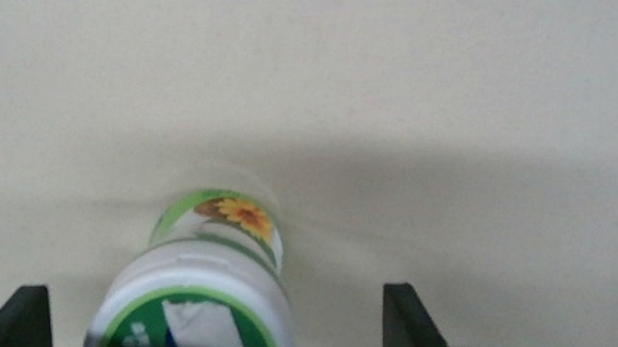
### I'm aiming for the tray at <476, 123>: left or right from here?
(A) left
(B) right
B

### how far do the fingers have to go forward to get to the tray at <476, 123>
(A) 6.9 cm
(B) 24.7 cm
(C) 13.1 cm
A

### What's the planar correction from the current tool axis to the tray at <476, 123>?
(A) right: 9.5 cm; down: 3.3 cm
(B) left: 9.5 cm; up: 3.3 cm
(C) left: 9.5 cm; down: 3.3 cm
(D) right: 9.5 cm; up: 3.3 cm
D

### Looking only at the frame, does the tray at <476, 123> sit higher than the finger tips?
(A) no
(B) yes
B

